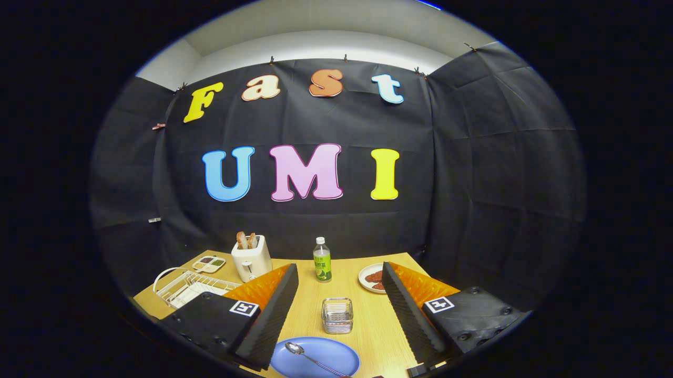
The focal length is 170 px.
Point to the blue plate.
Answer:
(336,353)

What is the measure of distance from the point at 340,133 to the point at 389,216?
559mm

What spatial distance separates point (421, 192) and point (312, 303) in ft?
2.768

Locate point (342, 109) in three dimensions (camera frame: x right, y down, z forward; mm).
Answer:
(7, -528, 806)

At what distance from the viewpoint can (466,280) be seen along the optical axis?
0.645m

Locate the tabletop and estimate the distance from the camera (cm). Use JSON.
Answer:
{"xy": [368, 315], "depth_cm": 38.4}

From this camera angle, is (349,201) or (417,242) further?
(417,242)

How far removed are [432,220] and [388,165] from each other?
480mm

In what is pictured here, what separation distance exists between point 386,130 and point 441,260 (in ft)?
3.044

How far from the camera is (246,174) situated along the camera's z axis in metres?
0.748

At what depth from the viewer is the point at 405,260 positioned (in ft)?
2.303

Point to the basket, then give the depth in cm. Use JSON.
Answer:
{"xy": [337, 315], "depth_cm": 37.9}

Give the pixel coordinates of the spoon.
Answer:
[310,358]

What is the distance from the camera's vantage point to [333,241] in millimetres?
851

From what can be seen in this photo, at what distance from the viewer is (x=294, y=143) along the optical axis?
2.554 ft

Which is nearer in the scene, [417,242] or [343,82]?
[343,82]

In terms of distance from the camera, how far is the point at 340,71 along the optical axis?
0.781m

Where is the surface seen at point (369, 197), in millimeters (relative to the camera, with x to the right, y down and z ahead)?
(143, 9, 865)

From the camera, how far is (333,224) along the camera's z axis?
0.843m

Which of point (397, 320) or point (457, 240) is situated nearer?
point (397, 320)

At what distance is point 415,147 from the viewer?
889 millimetres
